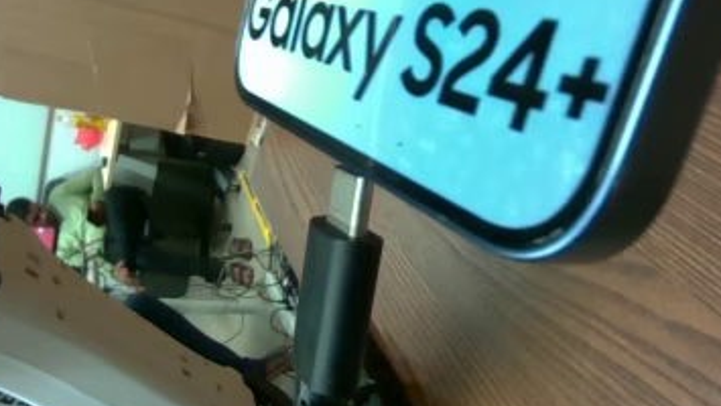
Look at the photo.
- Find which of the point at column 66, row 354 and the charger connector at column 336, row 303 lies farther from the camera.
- the point at column 66, row 354
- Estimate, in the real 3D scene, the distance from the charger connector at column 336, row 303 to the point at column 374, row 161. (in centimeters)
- 2.6 cm
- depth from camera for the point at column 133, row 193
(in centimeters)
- 283.9 cm
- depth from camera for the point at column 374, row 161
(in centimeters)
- 6.9 cm
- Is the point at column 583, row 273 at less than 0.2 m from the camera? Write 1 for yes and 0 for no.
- 0
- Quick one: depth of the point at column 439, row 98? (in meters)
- 0.061 m
